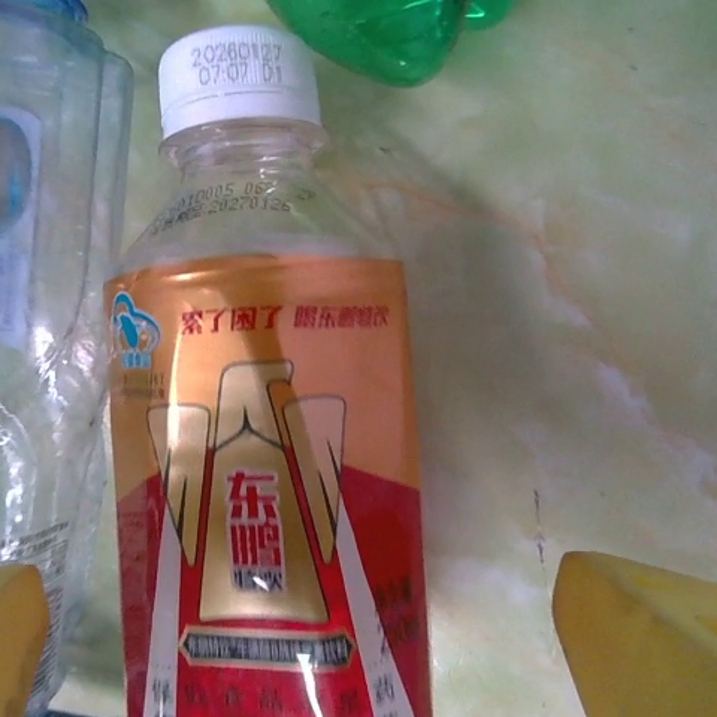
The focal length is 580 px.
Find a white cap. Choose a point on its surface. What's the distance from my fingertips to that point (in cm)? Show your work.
Where the fingertips would meet: pixel (299, 587), depth ≈ 9.3 cm
White cap: pixel (232, 70), depth ≈ 9.7 cm
Forward = object depth - fingertip depth = 9.7 - 9.3 = 0.4 cm
Right of the fingertips ≈ -1.1 cm
Down from the fingertips ≈ -8.5 cm
Straight-line distance = √(forward² + right² + down²) = √(0.4² + (-1.1)² + (-8.5)²) = 8.6 cm
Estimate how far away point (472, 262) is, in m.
0.13
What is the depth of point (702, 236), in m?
0.12
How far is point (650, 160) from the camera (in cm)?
12.4
